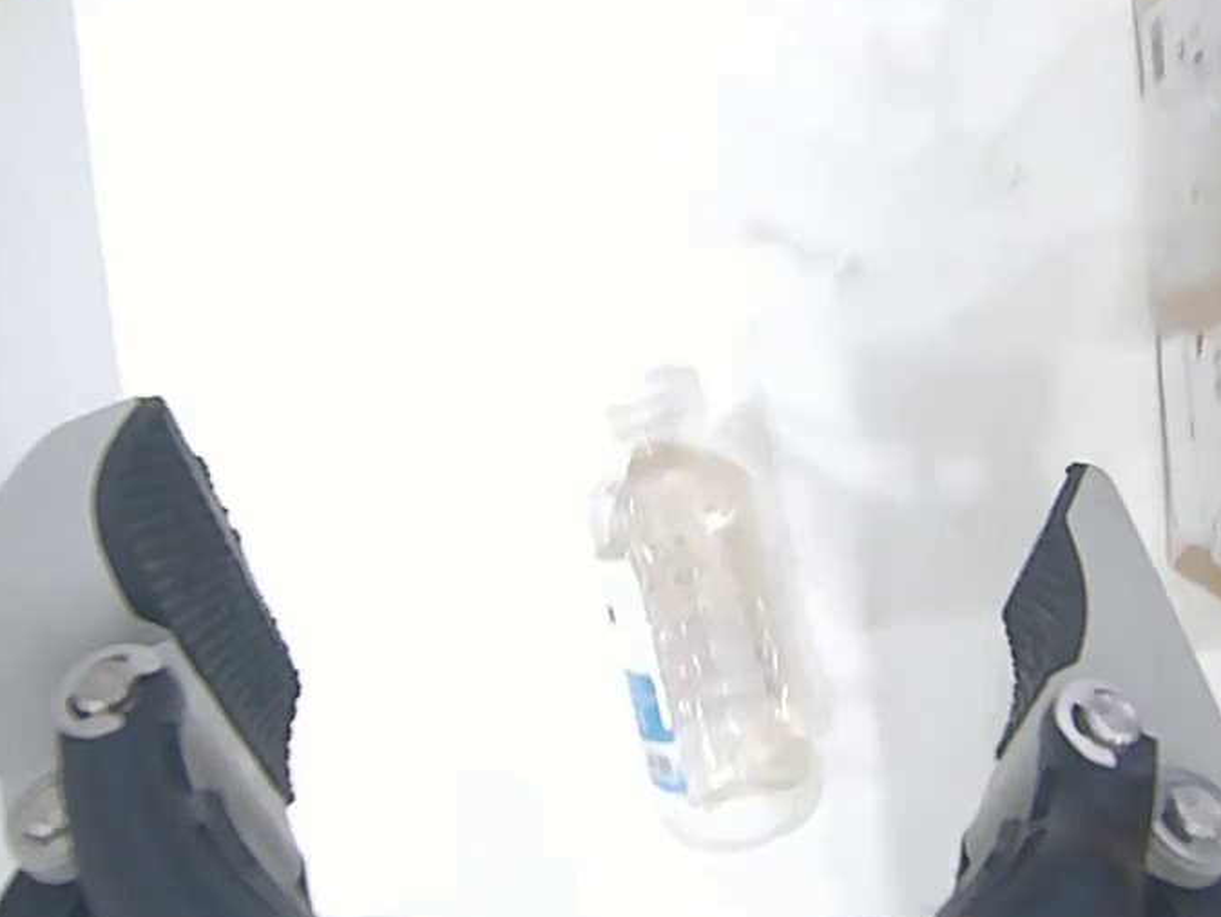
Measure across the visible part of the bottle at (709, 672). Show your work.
True span ≈ 20.4 cm
Endpoints: (642, 391), (751, 844)
Span in the image = √((751 − 642)² + (844 − 391)²) = 466 px
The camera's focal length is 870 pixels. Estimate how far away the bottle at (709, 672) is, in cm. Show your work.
Depth = focal length × true span / span in the image = 870 × 20.4 / 466 = 38.1 cm
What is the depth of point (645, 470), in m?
0.366
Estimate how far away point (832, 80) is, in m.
0.340
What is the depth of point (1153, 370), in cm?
33.0
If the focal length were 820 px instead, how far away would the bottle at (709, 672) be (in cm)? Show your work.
Depth = focal length × true span / span in the image = 820 × 20.4 / 466 = 35.9 cm
